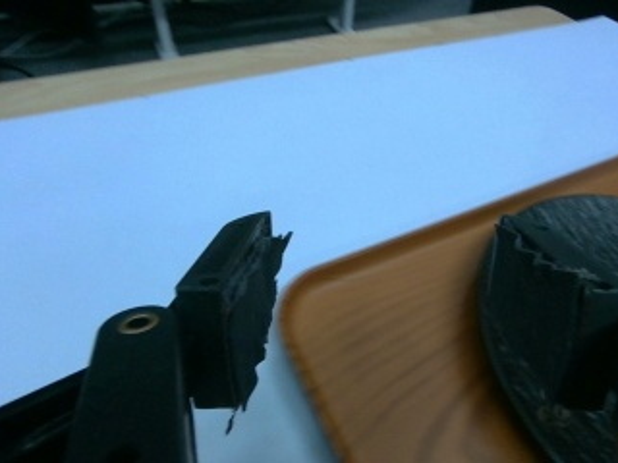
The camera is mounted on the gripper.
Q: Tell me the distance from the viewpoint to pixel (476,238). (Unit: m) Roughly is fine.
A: Roughly 0.27 metres.
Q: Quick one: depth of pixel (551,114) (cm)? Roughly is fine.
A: The camera is 38 centimetres from pixel (551,114).
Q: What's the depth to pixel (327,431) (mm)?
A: Roughly 183 millimetres from the viewpoint.
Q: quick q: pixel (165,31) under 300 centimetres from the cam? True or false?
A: True
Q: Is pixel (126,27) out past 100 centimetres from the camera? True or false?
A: True
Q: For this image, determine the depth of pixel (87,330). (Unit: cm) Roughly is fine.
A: 23 centimetres.
